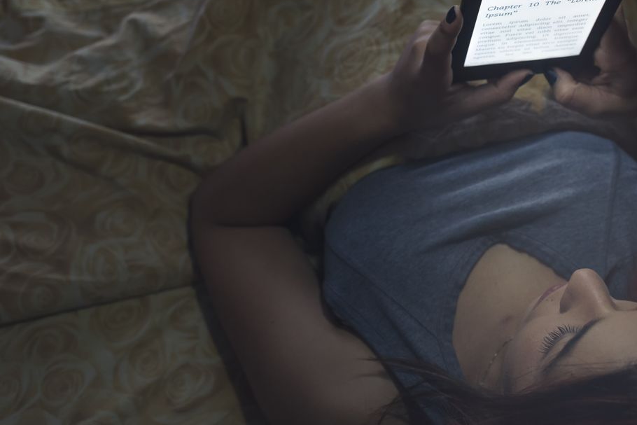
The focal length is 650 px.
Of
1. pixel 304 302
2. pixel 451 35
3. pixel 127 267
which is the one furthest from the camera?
pixel 127 267

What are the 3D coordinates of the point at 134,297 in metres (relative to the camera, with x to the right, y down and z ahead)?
(-0.25, 0.12, 0.91)

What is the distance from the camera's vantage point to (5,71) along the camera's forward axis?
2.99 ft

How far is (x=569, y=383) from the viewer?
0.51m

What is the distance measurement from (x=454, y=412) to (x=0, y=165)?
0.66m

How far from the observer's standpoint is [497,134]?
2.57 ft

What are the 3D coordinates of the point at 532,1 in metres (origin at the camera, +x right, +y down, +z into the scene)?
(0.21, -0.20, 0.61)

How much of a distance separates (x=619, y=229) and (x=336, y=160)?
1.07 ft

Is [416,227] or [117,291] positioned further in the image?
[117,291]

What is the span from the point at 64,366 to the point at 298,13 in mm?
572

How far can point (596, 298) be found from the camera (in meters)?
0.54

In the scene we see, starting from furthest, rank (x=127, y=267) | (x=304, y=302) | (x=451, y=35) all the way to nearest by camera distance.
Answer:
(x=127, y=267) → (x=304, y=302) → (x=451, y=35)

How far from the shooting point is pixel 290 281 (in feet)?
2.53

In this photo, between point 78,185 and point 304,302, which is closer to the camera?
point 304,302

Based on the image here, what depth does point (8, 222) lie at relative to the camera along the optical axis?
87 centimetres

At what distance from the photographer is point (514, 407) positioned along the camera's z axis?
534mm

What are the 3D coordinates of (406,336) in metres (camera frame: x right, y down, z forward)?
(0.09, 0.13, 0.67)

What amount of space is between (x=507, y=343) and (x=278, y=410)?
0.25m

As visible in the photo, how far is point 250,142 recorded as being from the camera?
941 mm

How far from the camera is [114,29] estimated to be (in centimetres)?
104

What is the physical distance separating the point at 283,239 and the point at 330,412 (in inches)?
9.8

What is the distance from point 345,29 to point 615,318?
1.81ft

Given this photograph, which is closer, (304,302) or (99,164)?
(304,302)
